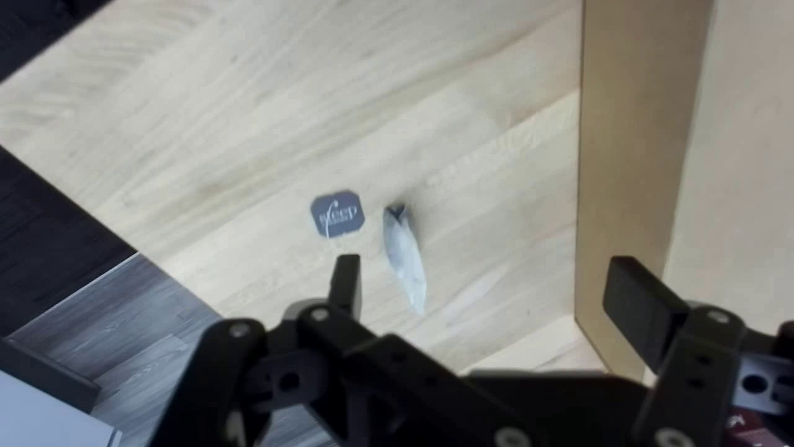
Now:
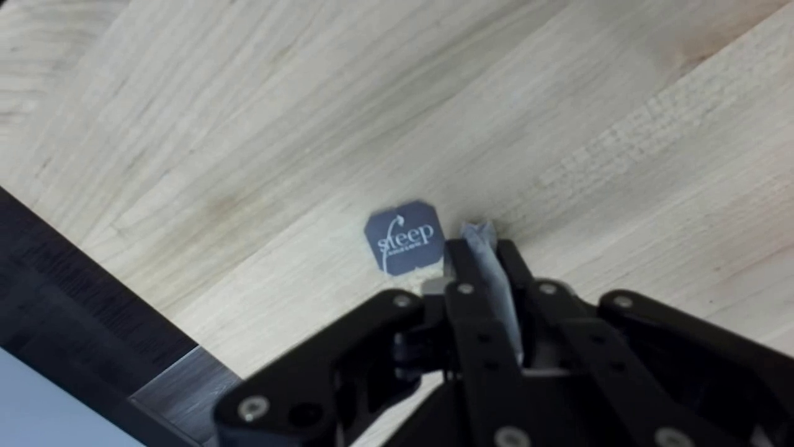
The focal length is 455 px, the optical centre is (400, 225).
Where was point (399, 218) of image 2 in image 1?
[335, 202]
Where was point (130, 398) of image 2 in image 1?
[7, 339]
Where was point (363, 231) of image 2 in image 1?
[310, 209]
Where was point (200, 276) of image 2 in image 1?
[187, 236]
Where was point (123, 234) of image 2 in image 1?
[129, 206]
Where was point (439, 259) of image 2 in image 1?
[359, 229]
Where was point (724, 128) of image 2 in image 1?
[533, 159]
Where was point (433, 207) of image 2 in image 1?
[357, 195]
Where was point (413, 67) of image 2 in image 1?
[351, 110]
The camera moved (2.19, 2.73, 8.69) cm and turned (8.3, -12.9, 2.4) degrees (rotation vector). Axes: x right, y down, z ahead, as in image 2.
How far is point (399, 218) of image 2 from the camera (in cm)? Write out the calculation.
In image 1: (335, 202)
Lens distortion: small
Corrected for the turn = (335, 202) rotated by (-8.3, 12.9, -2.4) degrees = (439, 269)
Shift in y = 269 - 218 = 51 px
Pixels from centre = 269 - 225 = 44 px
Depth = (focal length * move down - pixels from centre * move ahead) / shift = (455 * 2.73 - 44 * 8.69) / 51 = (1242.15 - 382.36) / 51 = 859.79 / 51 = 16.9 cm
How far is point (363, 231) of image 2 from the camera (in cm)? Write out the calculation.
In image 1: (310, 209)
Lens distortion: small
Corrected for the turn = (310, 209) rotated by (-8.3, 12.9, -2.4) degrees = (414, 277)
Shift in x = 414 - 363 = 51 px
Pixels from centre = 414 - 400 = 14 px
Depth = (focal length * move right - pixels from centre * move ahead) / shift = (455 * 2.19 - 14 * 8.69) / 51 = (996.45 - 121.66) / 51 = 874.79 / 51 = 17.2 cm
